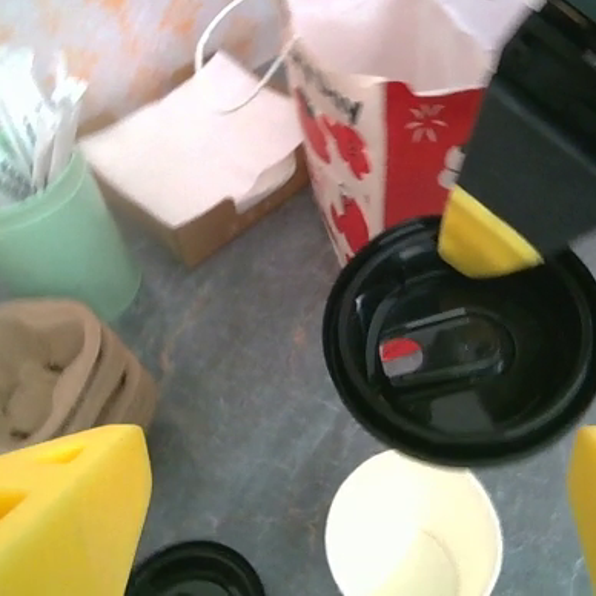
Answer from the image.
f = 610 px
### Suppose a cable pulls the takeout coffee cup and the round black lid toward the lens at the same speed. Does the takeout coffee cup arrive first?
No

### Pulled directly away from the camera, would the takeout coffee cup lead the way ahead of the round black lid?
Yes

### If this photo were cut into a left photo and a right photo, which one, left or right, would the takeout coffee cup mostly fit into?
Right

### After a quarter turn to the left, which edge would the takeout coffee cup be closer to, the top or bottom?
Top

### Suppose the image is rotated 180 degrees. Which of the takeout coffee cup or the round black lid would end up nearer the top edge?
The takeout coffee cup

